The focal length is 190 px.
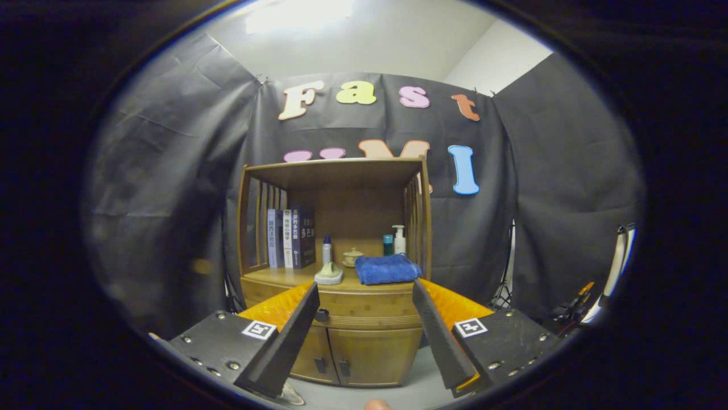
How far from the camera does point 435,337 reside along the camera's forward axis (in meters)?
0.08

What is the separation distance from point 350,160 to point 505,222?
0.96m

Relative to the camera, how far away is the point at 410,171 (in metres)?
0.56

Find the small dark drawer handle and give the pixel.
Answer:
(322,314)

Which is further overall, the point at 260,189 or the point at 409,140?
the point at 409,140

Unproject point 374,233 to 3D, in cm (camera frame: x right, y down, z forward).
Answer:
(2.4, 10.2, 78.2)

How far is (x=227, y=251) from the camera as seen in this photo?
677mm

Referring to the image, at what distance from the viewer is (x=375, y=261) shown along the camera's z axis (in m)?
0.54

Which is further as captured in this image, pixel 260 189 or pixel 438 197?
pixel 438 197

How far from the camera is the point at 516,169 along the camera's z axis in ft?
3.14

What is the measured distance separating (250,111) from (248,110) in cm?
1.5

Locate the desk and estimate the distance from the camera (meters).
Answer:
(284,277), 0.493 meters

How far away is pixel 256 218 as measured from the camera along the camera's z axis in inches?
21.78

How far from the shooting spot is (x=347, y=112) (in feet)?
2.92

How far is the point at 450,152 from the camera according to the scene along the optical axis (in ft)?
2.94

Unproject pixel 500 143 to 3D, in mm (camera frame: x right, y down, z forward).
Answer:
(876, -526, 931)

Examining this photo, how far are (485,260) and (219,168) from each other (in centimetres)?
146.4

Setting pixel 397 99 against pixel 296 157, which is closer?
pixel 296 157

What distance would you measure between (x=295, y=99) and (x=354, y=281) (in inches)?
46.89
